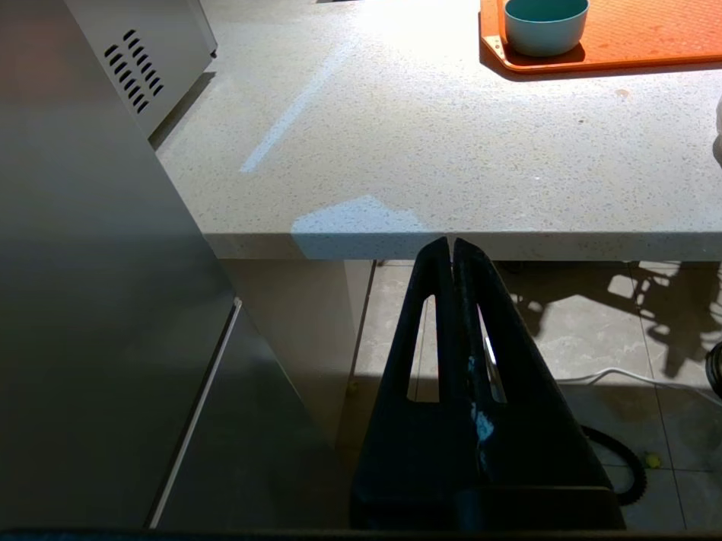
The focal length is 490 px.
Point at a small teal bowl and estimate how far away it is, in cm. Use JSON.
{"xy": [551, 30], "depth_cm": 61.9}
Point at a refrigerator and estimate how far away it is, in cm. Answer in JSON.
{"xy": [115, 418], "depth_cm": 31.5}
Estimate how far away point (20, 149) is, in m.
0.250
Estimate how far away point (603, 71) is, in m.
0.622
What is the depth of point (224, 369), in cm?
46.1
